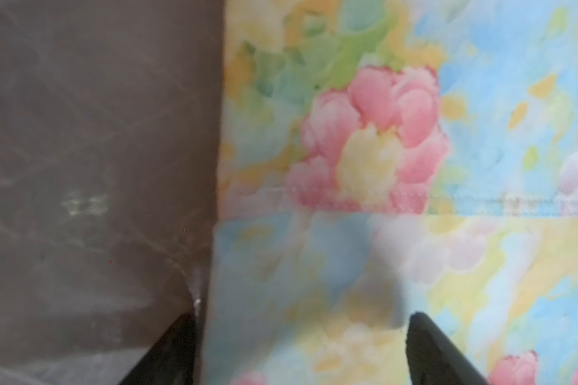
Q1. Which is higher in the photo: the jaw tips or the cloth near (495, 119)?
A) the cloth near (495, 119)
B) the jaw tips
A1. A

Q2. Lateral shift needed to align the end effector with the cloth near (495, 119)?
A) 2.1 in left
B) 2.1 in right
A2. B

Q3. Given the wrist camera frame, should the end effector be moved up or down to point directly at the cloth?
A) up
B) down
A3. A

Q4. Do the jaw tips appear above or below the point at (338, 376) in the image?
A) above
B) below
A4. A

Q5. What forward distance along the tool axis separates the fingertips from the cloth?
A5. 0.8 in

